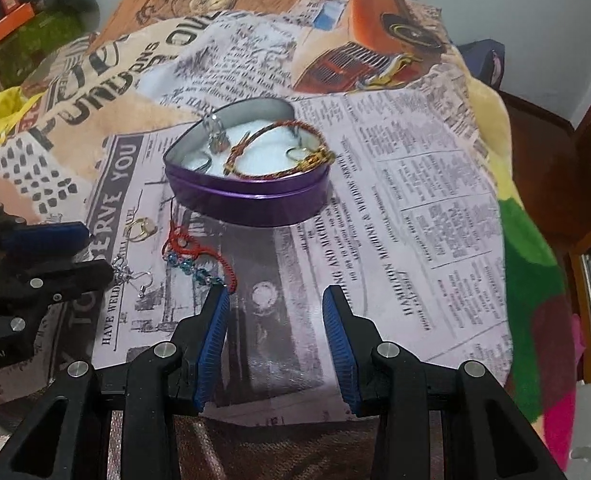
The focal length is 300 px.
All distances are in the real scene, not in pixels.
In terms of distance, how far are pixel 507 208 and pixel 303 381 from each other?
0.657ft

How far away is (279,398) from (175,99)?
26.2 centimetres

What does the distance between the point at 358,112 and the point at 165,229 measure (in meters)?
0.184

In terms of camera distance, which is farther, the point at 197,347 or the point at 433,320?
the point at 433,320

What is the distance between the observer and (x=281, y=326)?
0.133 m

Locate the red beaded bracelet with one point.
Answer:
(198,262)

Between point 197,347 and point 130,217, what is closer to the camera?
point 197,347

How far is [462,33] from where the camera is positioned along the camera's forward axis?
99.7cm

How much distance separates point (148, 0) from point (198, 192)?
587 millimetres

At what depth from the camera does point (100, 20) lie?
1.039 m

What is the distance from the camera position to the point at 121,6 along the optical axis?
0.423m

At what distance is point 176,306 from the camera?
139mm

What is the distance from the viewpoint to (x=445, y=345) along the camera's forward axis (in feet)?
0.406

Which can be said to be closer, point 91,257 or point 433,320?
point 433,320

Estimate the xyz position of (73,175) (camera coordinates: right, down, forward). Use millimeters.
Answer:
(-175, -49, 181)

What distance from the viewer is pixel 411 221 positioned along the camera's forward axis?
175 millimetres

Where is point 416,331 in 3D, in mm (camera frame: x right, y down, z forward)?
(58, 44, 128)

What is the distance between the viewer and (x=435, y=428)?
100 millimetres
